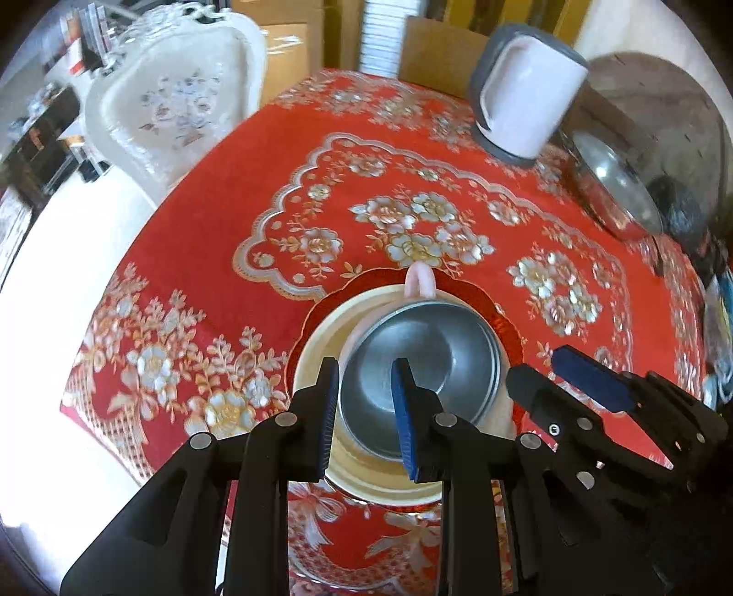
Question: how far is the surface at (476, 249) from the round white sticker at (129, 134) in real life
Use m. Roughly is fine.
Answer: I can't see the round white sticker here.

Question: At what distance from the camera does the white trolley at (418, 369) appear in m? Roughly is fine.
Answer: I don't see a white trolley.

